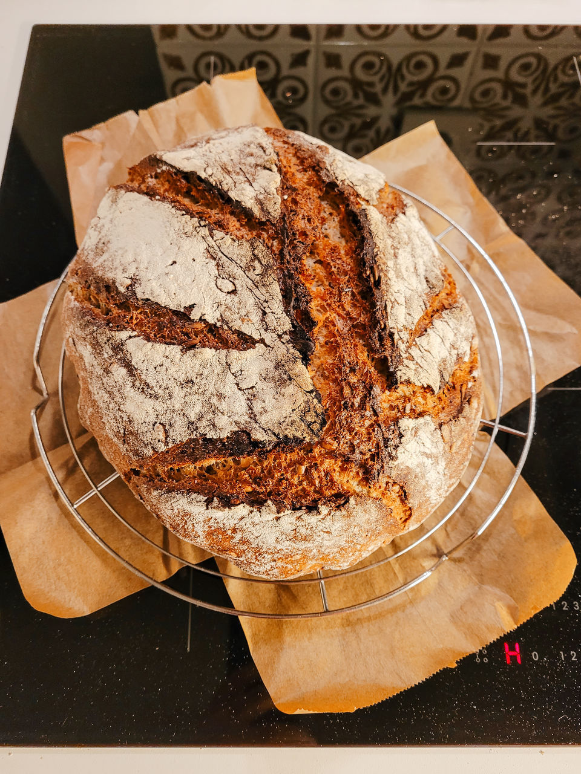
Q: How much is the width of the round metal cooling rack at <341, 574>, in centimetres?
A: ~31.0 cm
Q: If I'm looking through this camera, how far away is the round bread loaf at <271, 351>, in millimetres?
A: ~360 mm
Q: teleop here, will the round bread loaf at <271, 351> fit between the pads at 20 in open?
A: Yes
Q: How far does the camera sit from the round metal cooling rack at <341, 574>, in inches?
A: ~16.3 in
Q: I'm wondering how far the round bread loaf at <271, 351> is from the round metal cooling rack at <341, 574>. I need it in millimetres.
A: ~152 mm
